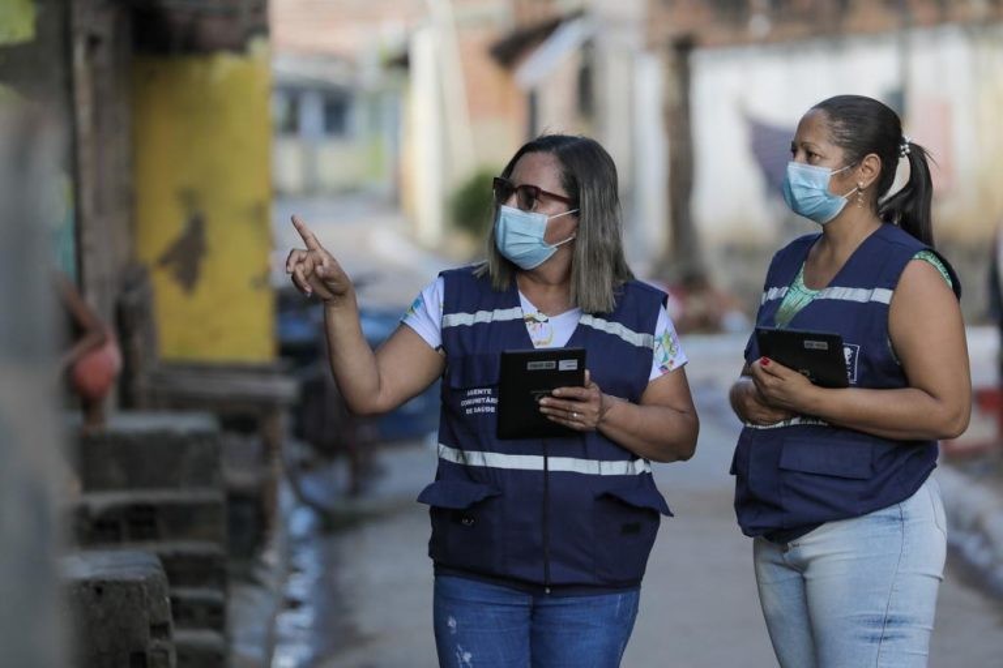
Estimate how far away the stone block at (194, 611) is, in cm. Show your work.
Edges: (171, 609), (226, 609)
True span ≈ 20.5 cm
Apparent span = 226 - 171 = 55 px
Focal length ≈ 3540 px
Distance = focal length * true span / apparent span = 3540 * 20.5 / 55 = 1319.5 cm
